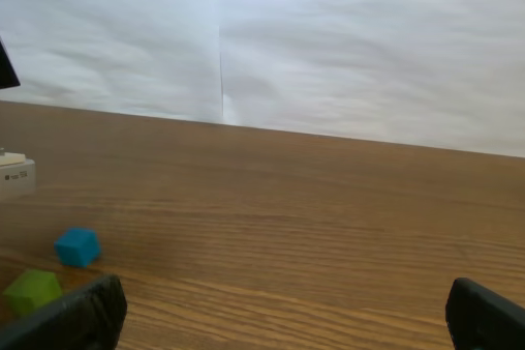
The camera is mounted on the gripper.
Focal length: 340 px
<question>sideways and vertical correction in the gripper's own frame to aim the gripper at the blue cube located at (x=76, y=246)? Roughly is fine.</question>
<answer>Left by 0.20 m and down by 0.13 m.</answer>
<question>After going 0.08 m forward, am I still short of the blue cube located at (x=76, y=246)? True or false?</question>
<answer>True.</answer>
